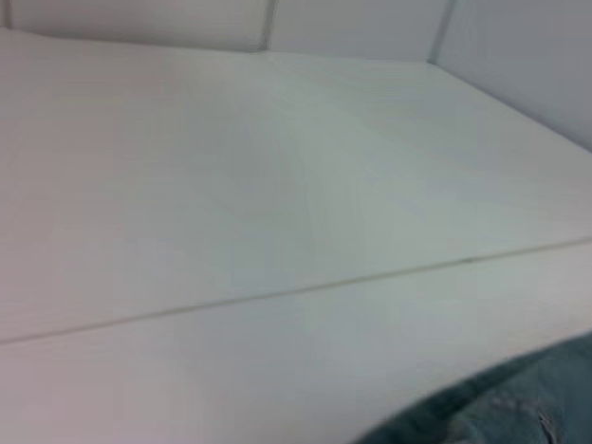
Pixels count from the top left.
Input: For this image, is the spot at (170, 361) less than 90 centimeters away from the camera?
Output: yes
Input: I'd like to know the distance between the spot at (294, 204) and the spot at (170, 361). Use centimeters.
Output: 24.1 centimeters
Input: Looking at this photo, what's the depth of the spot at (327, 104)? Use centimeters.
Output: 83.1 centimeters
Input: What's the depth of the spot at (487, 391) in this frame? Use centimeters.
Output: 38.3 centimeters
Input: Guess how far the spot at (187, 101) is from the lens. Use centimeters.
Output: 72.9 centimeters
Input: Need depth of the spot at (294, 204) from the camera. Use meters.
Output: 0.557 meters
